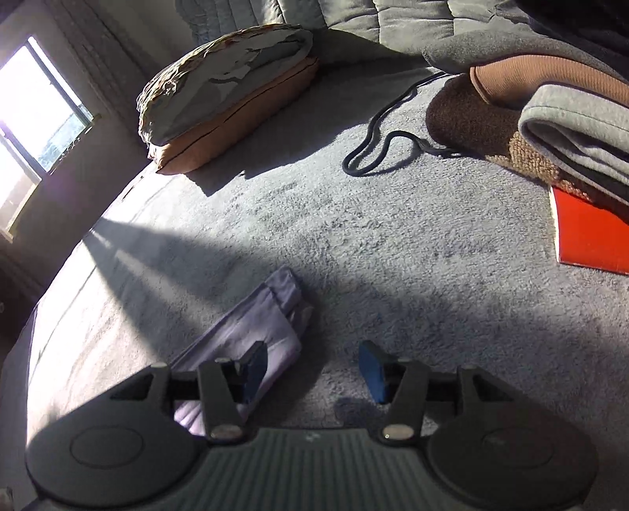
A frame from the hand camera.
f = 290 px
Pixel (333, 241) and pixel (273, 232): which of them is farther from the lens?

In this photo, of pixel (333, 241) and pixel (273, 232), the more distant one is pixel (273, 232).

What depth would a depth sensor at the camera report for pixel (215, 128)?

Pixel (215, 128) appears at a camera distance of 48.4 cm.

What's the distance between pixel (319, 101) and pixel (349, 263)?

The segment joining pixel (319, 101) and pixel (349, 263) has a length of 40.3 cm.

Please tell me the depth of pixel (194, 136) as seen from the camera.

As far as I can tell, pixel (194, 136) is 47.1 cm from the camera.

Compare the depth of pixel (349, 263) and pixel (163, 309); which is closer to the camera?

Of pixel (349, 263) and pixel (163, 309), the shallower in depth is pixel (349, 263).

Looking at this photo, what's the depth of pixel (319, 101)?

The distance between the lens and pixel (319, 101) is 46.8 cm.

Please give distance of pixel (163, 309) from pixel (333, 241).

The estimated distance from pixel (333, 241) to pixel (163, 309) is 20.8 cm.

